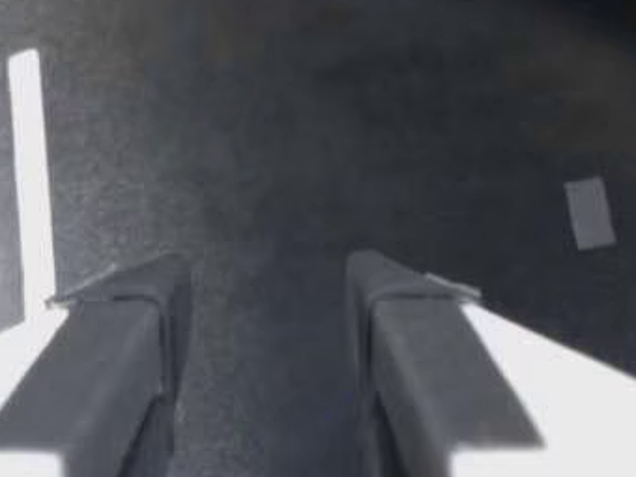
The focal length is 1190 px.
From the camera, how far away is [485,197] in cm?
33.0

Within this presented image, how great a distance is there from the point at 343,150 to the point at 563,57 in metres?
0.07

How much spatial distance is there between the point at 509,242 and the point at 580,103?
0.04m

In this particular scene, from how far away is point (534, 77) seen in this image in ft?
1.11

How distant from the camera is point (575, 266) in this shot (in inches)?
12.67

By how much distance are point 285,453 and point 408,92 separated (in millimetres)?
107

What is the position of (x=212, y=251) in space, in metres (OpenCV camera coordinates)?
(-0.030, 0.004, 0.334)

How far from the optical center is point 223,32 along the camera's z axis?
352mm

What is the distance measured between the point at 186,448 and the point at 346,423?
4.4cm

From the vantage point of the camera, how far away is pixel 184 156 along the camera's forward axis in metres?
0.34

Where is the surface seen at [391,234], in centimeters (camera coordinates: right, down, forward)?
(2.0, -0.1, 33.0)

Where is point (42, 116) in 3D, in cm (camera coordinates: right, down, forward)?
(-8.2, -3.6, 35.1)

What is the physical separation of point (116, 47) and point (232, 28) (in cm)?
3.5

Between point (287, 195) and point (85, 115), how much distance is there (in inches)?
2.60

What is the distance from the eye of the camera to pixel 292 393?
320 millimetres

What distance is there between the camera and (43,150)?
0.35 meters

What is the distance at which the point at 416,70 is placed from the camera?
0.34 meters

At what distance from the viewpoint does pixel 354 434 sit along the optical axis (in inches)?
12.40
